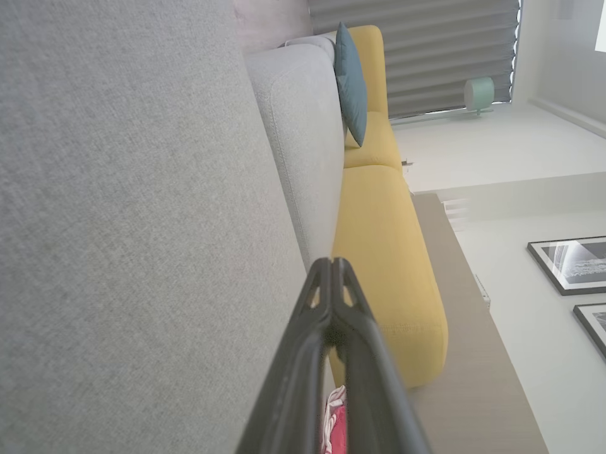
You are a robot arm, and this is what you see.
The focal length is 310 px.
What distance is there between point column 154, row 215 and the teal pillow located at column 352, row 82? Answer in a sentence.
The estimated distance from the teal pillow located at column 352, row 82 to point column 154, row 215 is 64.0 inches.
how far away is point column 379, row 164 from point column 35, row 178
Answer in a sentence.
Point column 379, row 164 lies at a distance from point column 35, row 178 of about 67.7 inches.
How far is point column 378, row 278 from me, looking through this camera? Answer in a sentence.
The camera is separated from point column 378, row 278 by 35.7 inches.
Relative to the camera, is the teal pillow located at column 352, row 82 farther off than point column 154, row 215? Return a boolean.
true
Which is further off, point column 379, row 164 or point column 253, row 161? Answer in a sentence.
Between point column 379, row 164 and point column 253, row 161, the more distant from the lens is point column 379, row 164.
What's the straight distance from point column 378, row 278 over to point column 253, row 161? Answer in a sentence.
Measured in 3D, the distance from point column 378, row 278 to point column 253, row 161 is 26.4 inches.
For this image, determine the depth of point column 35, row 178. Answer in a sentence.
Point column 35, row 178 has a depth from the camera of 5.1 inches.
